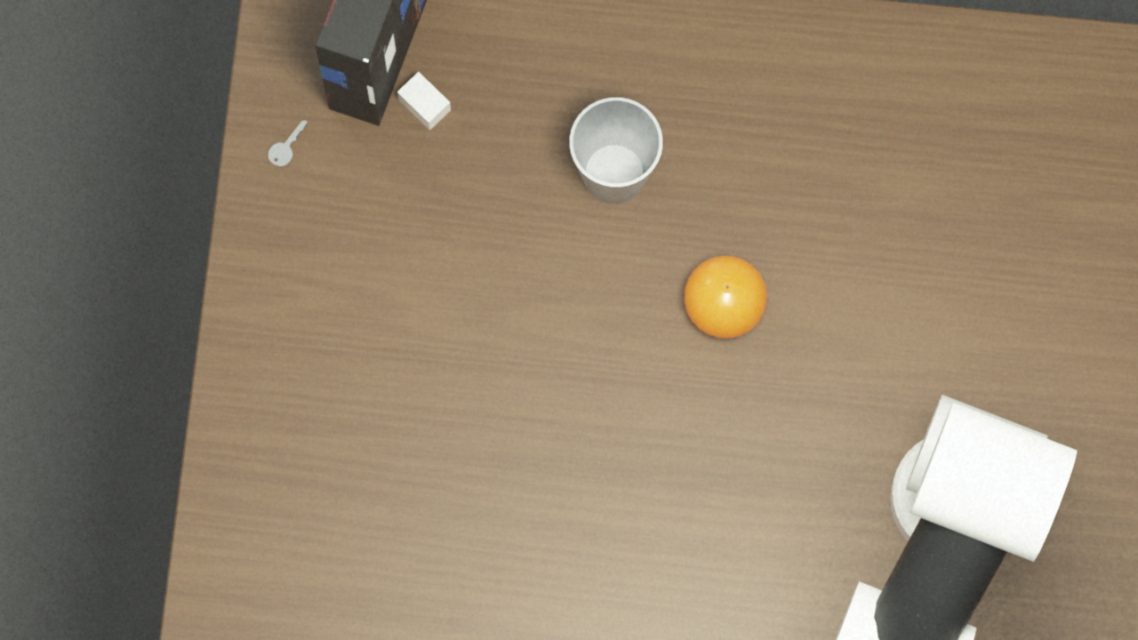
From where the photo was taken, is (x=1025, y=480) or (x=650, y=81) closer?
(x=1025, y=480)

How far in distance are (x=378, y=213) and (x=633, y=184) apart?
27.7 centimetres

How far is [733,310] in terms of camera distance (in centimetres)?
345.3

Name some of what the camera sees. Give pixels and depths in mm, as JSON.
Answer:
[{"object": "block", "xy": [424, 100], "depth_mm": 3548}]

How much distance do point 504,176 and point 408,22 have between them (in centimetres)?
18.3

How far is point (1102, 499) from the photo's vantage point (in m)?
3.482

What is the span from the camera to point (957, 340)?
11.546ft

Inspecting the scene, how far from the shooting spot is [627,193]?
11.459 feet

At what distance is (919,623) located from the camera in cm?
287.5

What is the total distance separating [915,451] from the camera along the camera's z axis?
3457 millimetres

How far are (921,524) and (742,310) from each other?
0.643 metres

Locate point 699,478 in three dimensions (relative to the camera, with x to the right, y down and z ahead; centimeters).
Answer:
(12.9, 15.8, 348.5)

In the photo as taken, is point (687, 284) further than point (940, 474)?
Yes

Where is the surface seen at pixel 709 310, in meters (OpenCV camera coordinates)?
(0.139, -0.009, 3.456)

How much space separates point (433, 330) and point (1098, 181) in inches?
27.20

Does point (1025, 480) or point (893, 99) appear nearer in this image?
point (1025, 480)

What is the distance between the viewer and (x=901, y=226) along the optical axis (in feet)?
11.637

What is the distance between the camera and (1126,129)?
140.62 inches
